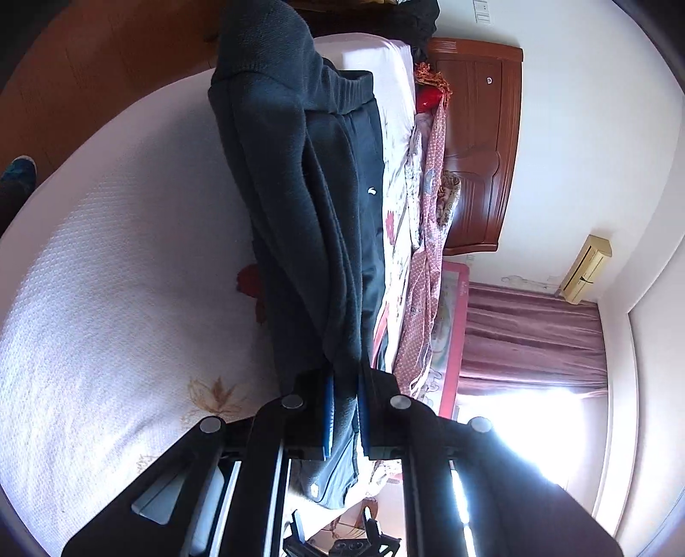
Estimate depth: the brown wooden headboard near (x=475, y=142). 145.0 cm
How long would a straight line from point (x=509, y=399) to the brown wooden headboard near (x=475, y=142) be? 221.8 cm
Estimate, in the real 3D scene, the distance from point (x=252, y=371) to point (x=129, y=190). 17.3 cm
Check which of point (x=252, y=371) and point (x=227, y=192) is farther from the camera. Point (x=252, y=371)
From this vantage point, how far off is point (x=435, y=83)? 89.2 cm
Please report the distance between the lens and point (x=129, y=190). 9.1 cm
